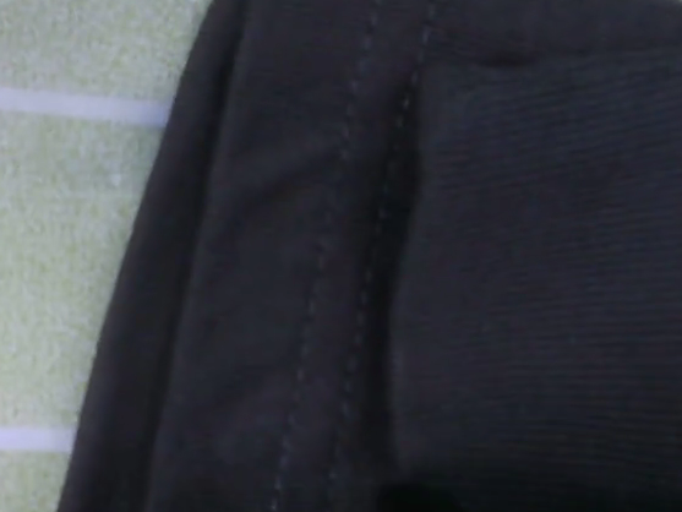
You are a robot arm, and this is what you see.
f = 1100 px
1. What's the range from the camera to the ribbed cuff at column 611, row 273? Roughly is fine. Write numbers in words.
Twelve centimetres.
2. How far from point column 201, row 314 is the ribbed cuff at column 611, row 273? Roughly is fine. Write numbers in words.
Four centimetres.
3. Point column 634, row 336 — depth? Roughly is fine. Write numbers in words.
Twelve centimetres.
